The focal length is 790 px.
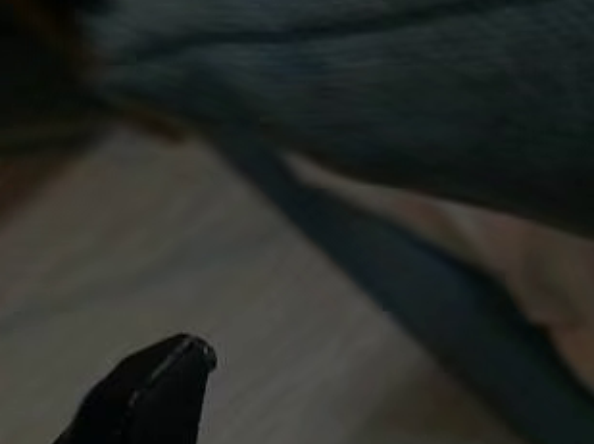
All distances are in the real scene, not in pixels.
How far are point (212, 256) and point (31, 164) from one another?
260 millimetres

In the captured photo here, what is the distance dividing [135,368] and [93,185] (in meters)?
0.85

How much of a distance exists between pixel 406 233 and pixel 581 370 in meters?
0.17

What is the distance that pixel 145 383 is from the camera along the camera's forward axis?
90 mm

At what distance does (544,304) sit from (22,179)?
66.9 cm

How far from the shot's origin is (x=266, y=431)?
29.19 inches

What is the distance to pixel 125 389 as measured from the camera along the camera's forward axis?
0.291ft

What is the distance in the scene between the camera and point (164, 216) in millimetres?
884

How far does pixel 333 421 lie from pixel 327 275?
155 millimetres

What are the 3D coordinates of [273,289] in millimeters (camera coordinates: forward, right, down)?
(818, -23, 71)

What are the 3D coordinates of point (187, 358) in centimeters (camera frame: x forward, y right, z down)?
(10.6, -1.5, 1.8)

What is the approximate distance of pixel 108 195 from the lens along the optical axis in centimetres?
91.0

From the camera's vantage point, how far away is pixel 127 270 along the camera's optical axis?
0.86 m

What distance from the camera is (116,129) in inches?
37.53

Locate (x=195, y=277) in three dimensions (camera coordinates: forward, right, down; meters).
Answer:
(0.839, -0.106, 0.060)

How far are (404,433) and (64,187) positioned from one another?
48.1 centimetres

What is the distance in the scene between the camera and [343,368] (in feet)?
2.51

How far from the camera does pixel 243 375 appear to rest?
0.78 metres
